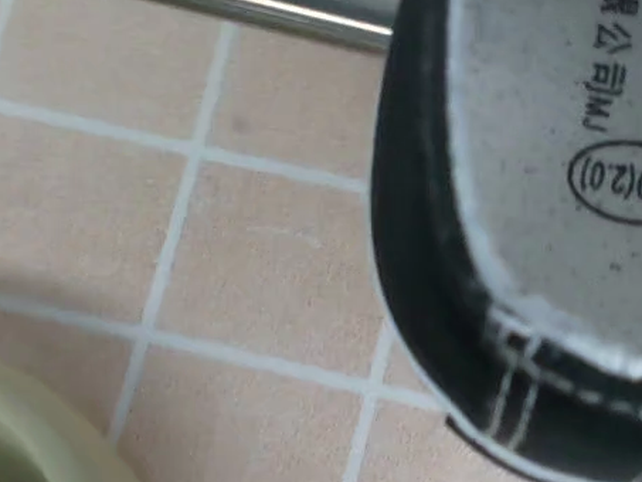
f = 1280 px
- For the log: distance between the spot at column 210, row 250 and the spot at column 325, row 203? (in cm)
- About 2.6 cm.
- I'm wondering how far the spot at column 265, row 240 is from the spot at column 264, row 183. (in cm)
- About 1.2 cm.
- Estimate how far the spot at column 367, row 87 lies from the spot at column 218, row 454 in the physical scene. (in cm)
- About 8.1 cm.
- I need to know: is the spot at column 260, row 145 over 10 cm from the camera? Yes or no?
- Yes.
- How far back from the lens is the spot at column 367, row 87? (in cm)
- About 26.9 cm.
